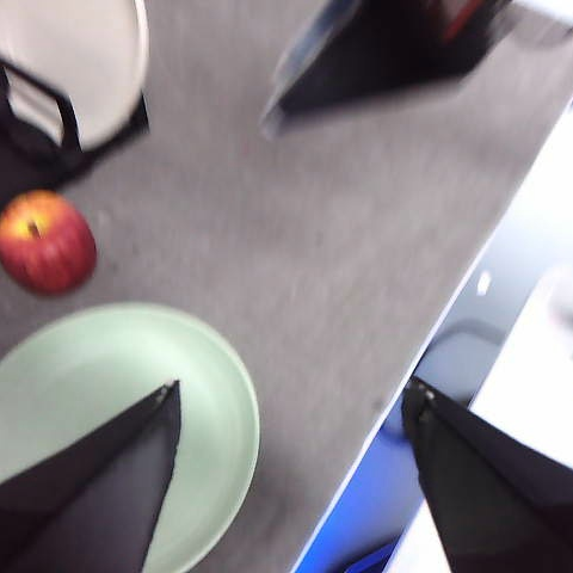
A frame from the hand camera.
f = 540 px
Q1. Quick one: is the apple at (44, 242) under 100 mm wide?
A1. Yes.

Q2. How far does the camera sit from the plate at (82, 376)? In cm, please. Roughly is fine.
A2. Approximately 41 cm.

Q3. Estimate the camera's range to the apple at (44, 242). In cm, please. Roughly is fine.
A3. Approximately 41 cm.

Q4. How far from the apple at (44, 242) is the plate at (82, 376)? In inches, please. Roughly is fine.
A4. Approximately 4 in.

